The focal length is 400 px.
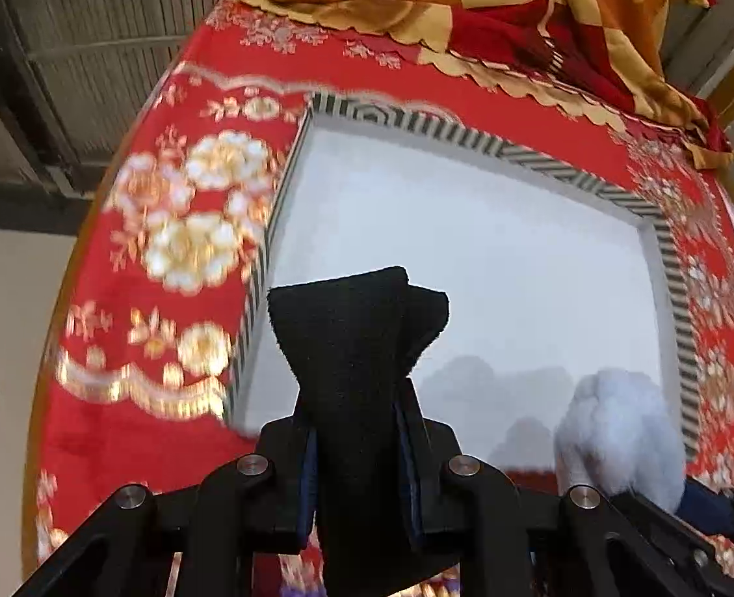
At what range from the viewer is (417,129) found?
27.6 centimetres

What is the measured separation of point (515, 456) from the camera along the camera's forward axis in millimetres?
224

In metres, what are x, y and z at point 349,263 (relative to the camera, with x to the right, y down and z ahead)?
(-0.011, -0.022, 0.251)

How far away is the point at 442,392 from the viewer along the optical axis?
0.757 ft

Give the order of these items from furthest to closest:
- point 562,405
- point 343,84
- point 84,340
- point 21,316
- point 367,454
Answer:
point 21,316
point 343,84
point 562,405
point 84,340
point 367,454

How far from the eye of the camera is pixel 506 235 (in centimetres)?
28.3

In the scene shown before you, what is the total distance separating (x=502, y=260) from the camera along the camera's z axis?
274 mm

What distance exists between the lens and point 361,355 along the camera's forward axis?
10.5 centimetres

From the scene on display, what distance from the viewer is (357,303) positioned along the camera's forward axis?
4.42 inches

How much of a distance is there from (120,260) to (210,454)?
0.131 meters

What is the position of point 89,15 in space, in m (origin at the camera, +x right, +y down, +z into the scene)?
(-0.568, -0.586, 0.519)

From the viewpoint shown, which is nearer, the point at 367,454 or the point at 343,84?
the point at 367,454

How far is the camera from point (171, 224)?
0.239 m

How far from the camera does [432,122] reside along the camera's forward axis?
0.885 feet

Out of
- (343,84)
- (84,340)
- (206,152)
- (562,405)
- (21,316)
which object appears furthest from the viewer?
(21,316)

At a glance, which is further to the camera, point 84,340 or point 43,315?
point 43,315

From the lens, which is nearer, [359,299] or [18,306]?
[359,299]

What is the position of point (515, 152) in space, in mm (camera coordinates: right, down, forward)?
(115, -112, 280)

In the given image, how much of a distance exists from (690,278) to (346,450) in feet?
1.391

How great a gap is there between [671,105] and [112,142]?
1271 mm

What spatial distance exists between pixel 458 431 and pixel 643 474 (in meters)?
0.123

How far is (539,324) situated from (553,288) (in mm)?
34

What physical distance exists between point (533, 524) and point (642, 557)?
2.5cm
